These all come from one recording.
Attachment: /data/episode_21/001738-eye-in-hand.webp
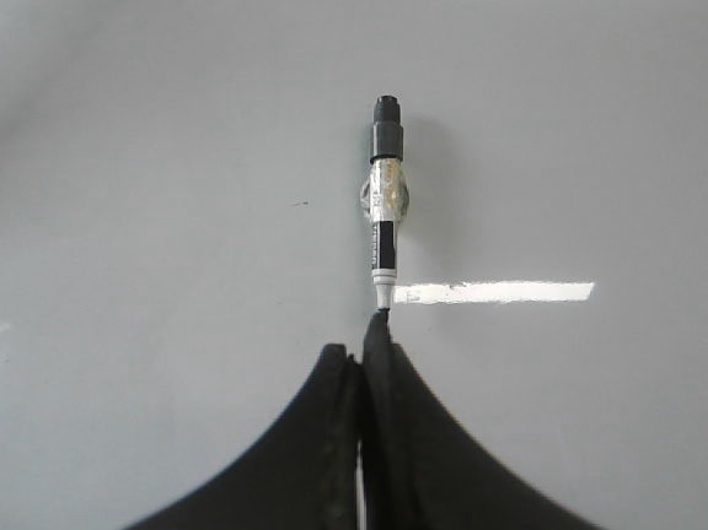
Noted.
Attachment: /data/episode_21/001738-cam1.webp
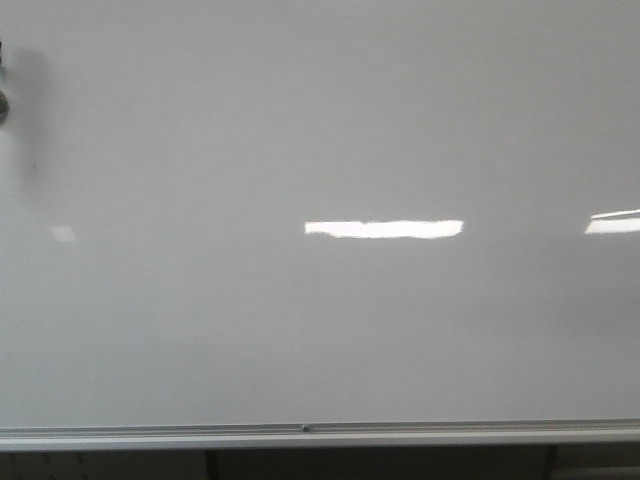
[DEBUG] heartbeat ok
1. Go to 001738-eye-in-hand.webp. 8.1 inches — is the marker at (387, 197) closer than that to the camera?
No.
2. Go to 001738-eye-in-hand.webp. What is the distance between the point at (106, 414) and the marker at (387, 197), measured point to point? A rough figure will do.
~8 inches.
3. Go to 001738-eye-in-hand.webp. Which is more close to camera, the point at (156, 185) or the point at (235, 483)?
The point at (235, 483).
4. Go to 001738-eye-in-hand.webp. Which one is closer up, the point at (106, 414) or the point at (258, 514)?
The point at (258, 514).
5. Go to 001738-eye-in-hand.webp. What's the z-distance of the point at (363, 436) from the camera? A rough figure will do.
~4 inches.
